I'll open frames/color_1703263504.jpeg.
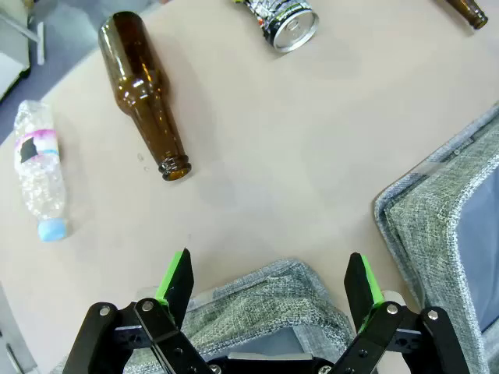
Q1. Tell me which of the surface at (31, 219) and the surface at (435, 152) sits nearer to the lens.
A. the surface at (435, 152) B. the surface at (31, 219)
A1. A

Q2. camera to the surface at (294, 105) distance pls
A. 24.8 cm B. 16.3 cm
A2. A

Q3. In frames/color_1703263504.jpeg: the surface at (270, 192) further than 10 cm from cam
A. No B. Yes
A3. B

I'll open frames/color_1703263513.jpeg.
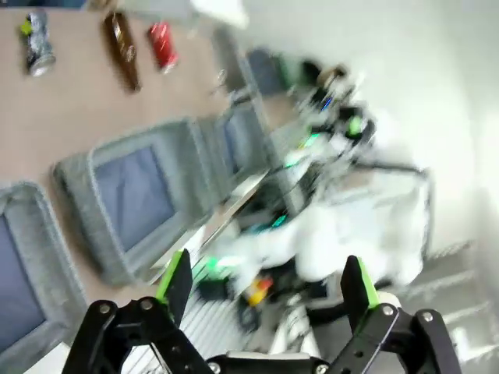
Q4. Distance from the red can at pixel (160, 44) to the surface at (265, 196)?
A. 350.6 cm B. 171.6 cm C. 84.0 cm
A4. B

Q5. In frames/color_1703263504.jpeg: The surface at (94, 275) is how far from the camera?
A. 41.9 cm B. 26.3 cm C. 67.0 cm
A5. B

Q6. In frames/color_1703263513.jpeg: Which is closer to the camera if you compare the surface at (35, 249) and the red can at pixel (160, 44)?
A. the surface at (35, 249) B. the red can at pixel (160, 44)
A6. A

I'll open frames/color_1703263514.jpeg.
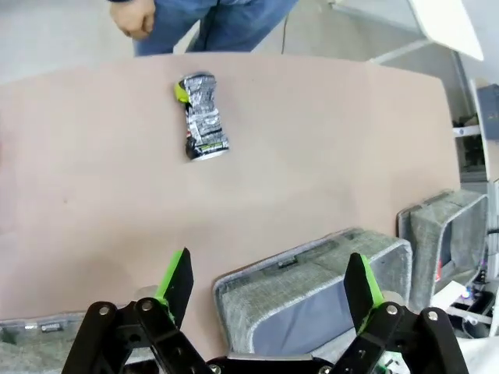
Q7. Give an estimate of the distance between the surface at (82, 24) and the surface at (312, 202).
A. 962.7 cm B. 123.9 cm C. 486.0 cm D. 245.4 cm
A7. B

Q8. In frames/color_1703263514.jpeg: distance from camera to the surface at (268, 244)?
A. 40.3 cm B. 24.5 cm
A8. A

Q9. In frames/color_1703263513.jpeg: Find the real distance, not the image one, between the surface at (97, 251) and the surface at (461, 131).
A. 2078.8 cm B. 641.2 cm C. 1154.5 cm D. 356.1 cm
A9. D

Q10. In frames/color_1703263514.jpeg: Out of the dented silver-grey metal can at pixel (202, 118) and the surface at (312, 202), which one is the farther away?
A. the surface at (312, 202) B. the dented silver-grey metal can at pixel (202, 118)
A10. A

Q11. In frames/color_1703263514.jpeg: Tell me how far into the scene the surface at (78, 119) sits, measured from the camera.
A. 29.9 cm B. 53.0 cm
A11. A

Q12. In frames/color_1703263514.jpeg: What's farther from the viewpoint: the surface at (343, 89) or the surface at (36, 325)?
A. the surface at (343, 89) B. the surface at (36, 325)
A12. A

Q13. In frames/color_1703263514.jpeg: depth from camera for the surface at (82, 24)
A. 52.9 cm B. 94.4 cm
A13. B

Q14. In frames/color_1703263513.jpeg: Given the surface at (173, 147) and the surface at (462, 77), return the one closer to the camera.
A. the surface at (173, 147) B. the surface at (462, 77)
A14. A

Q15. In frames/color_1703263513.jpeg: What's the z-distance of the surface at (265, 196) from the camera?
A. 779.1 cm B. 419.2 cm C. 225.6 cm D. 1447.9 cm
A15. C

